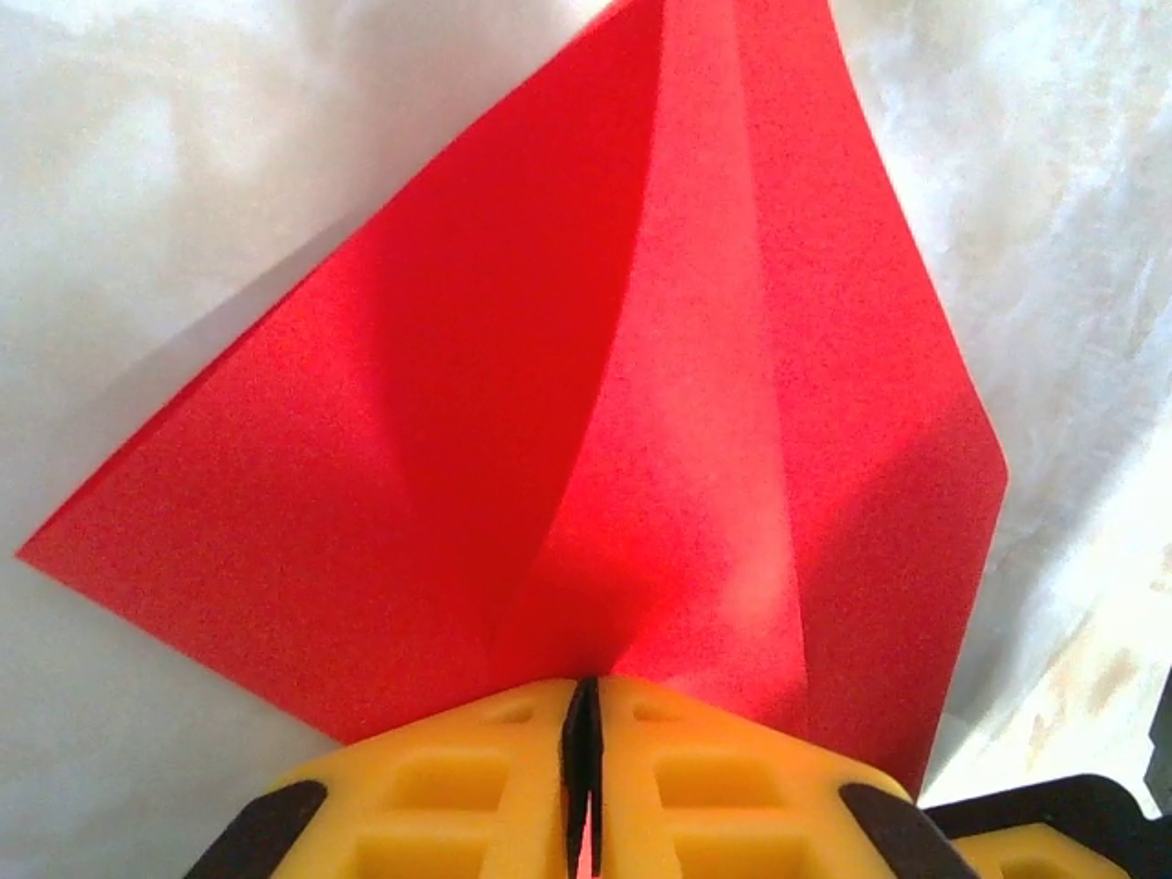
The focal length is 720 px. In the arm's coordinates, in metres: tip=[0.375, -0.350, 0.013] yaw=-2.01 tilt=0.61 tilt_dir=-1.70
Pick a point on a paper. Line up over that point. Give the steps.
Paper: pixel (550, 458)
Where the gripper would land: (580, 708)
Error right in the image ≈ -0.006 m
Error up in the image ≈ 0.036 m
Image right, in the arm's axes = (cos(yaw), sin(yaw)) = (cos(-2.01), sin(-2.01)) = (-0.425, -0.905)
Image up, in the arm's axes = (-sin(yaw), cos(yaw)) = (0.905, -0.425)
Move = error right × image right + error up × image up = -0.006 × (-0.425, -0.905) + 0.036 × (0.905, -0.425) = (0.035, -0.010) m
Target = tip + move = (0.375, -0.350) + (0.035, -0.010) = (0.410, -0.360) m
Length of the move = √(0.035² + (-0.010)²) = 0.036 m
Lined up already (within 0.02 m)? 0.036 ≥ 0.02, so no
